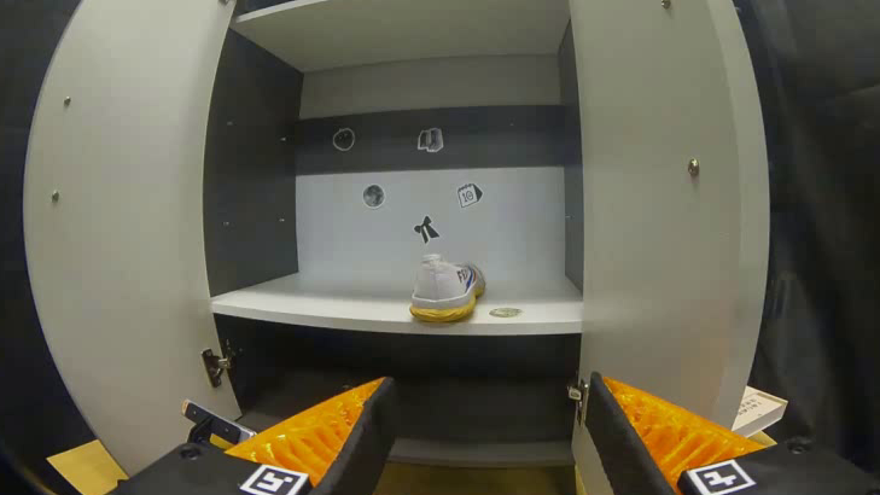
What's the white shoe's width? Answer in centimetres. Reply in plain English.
The real-world width of the white shoe is close to 6.6 centimetres.

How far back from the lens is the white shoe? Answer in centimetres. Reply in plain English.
The camera sees the white shoe at a depth of 38.3 centimetres.

